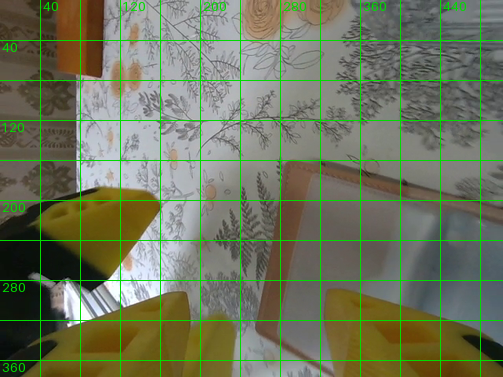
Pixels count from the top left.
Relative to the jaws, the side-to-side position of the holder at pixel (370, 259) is 5.6 cm right.
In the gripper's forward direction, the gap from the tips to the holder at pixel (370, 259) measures 5.0 cm.
